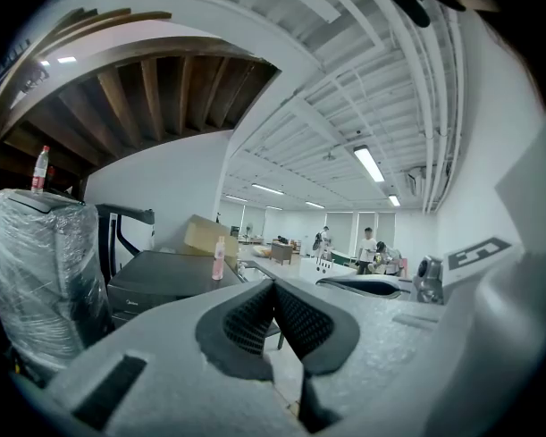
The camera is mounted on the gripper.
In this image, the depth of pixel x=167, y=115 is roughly 0.97 metres.
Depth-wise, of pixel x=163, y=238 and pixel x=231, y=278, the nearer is pixel x=231, y=278.
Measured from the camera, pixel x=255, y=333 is 0.08 metres away.
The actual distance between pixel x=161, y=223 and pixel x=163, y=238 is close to 0.19 metres.
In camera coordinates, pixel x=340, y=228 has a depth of 5.57 metres.
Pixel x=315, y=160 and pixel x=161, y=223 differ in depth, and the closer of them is pixel x=161, y=223.
